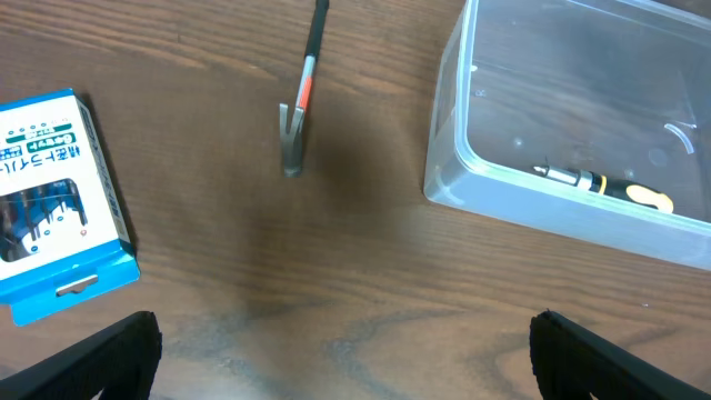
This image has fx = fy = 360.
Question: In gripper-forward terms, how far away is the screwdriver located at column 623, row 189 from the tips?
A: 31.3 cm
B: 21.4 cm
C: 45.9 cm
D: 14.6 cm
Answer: B

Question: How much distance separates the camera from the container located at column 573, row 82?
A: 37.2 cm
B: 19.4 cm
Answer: A

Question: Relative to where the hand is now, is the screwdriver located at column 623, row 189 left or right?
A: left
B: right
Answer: B

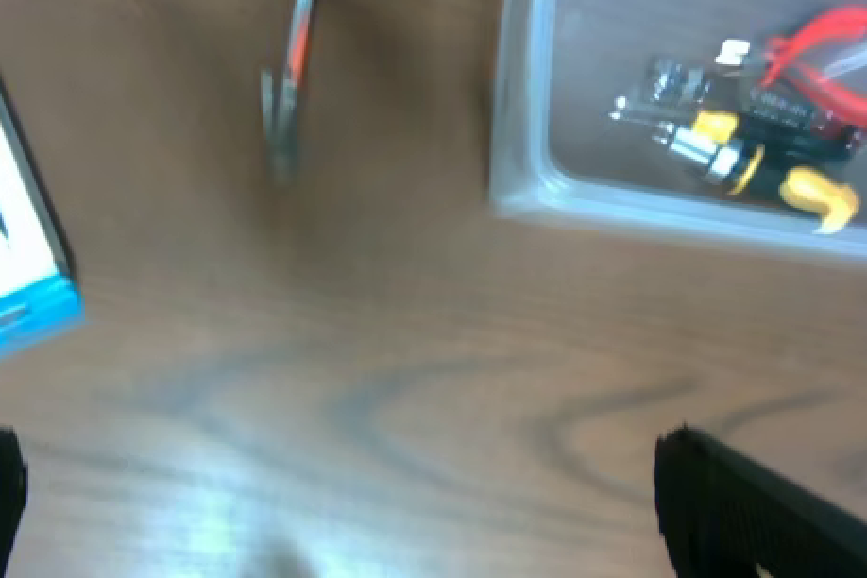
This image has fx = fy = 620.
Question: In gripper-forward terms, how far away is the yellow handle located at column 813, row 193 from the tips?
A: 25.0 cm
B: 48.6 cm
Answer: A

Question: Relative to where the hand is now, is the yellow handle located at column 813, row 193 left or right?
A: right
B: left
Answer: A

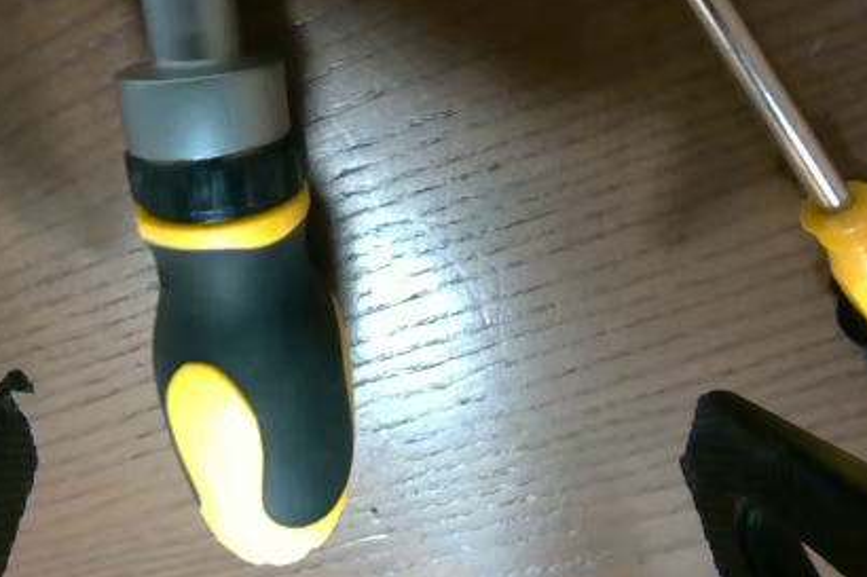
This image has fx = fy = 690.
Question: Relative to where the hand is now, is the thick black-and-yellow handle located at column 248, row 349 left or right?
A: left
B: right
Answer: A

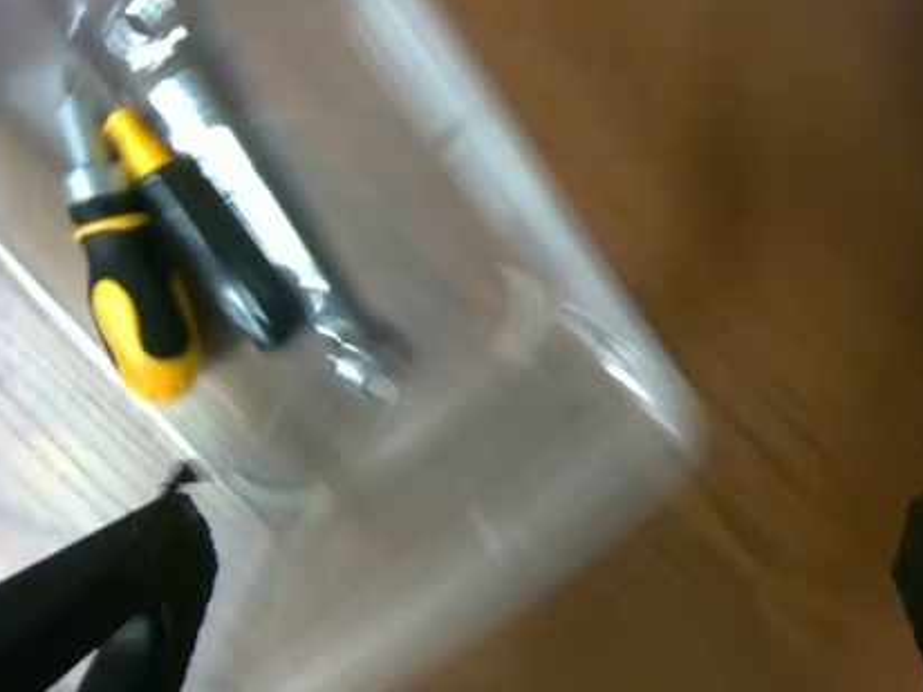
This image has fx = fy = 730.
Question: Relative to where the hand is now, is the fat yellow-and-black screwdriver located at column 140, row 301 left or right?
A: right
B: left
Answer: B

